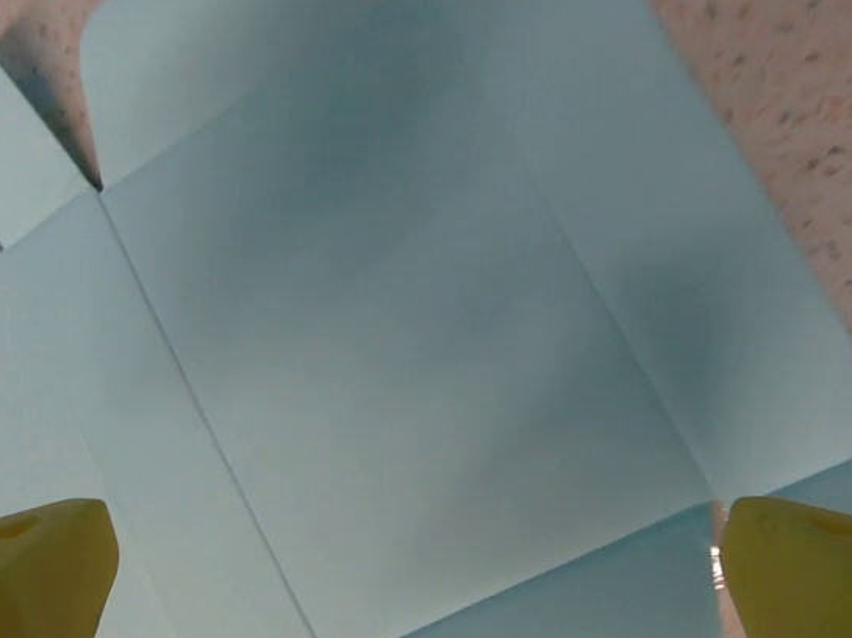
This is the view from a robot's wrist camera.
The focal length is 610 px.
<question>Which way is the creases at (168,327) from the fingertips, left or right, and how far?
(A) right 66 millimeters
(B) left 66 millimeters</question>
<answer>(B) left 66 millimeters</answer>
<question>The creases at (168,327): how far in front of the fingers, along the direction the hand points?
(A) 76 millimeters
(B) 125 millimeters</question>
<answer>(A) 76 millimeters</answer>
